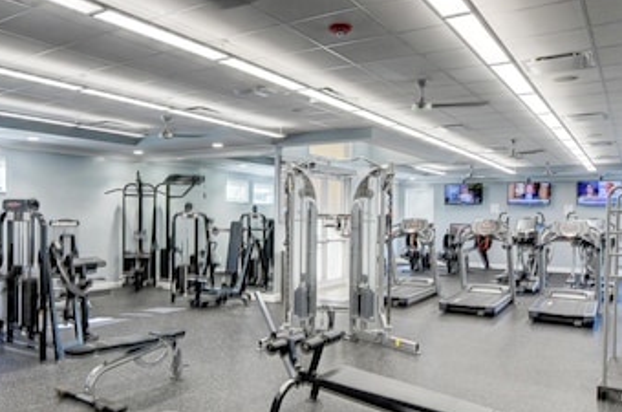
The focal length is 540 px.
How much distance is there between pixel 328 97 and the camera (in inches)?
269

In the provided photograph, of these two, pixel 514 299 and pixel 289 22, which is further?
pixel 514 299

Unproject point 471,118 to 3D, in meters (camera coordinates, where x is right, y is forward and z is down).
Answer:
(2.35, 8.30, -1.30)

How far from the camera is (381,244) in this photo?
6.62 metres

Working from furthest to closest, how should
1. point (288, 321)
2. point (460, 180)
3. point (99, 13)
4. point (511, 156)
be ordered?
point (460, 180) > point (511, 156) > point (288, 321) > point (99, 13)

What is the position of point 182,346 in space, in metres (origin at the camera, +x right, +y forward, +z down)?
(-1.49, 5.99, 1.62)

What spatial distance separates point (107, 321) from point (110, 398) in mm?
3548

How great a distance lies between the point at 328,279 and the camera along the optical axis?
11.4 m

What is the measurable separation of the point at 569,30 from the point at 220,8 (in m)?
2.86

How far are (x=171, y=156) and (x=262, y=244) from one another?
2.61 m

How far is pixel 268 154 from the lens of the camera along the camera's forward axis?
429 inches

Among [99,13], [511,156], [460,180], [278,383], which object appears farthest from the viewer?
[460,180]

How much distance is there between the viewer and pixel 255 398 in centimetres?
427

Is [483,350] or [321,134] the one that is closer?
[483,350]

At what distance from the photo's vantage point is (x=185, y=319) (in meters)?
7.70

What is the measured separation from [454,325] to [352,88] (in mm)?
3588

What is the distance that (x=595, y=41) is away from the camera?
16.2 ft

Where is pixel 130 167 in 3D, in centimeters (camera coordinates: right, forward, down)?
(-401, 1157, -84)

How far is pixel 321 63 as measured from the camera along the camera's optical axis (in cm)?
550

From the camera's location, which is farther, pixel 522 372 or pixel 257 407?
pixel 522 372

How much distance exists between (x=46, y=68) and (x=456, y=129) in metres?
6.34

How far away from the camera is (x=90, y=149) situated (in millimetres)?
9852

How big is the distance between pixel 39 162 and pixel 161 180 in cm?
293
